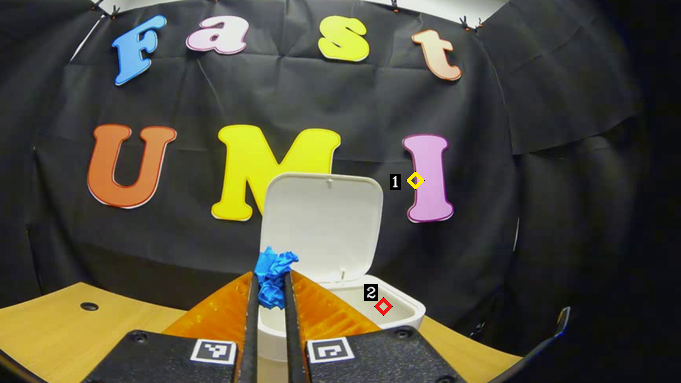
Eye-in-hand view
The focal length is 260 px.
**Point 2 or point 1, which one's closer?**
Point 2

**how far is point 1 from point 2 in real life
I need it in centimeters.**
About 46.5 cm

